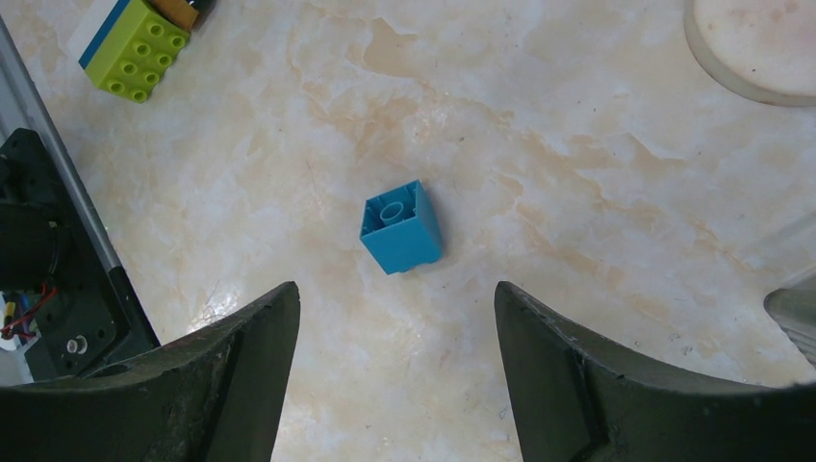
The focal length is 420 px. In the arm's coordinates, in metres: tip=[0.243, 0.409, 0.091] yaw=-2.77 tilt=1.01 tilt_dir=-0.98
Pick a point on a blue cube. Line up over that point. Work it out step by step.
Blue cube: at (400, 236)
Spot straight below the gripper: (446, 286)
Offset right in the image ≈ -0.015 m
Offset up in the image ≈ 0.024 m
Image right, in the arm's axes = (cos(yaw), sin(yaw)) = (cos(-2.77), sin(-2.77)) = (-0.932, -0.363)
Image up, in the arm's axes = (-sin(yaw), cos(yaw)) = (0.363, -0.932)
Move = offset right * image right + offset up * image up = -0.015 * (-0.932, -0.363) + 0.024 * (0.363, -0.932) = (0.023, -0.017) m
Target = tip + move = (0.243, 0.409) + (0.023, -0.017) = (0.266, 0.392) m
Length of the move = sqrt(0.023^2 + (-0.017)^2) = 0.029 m
Lined up before the move (within 0.02 m)? 0.029 >= 0.02, so no
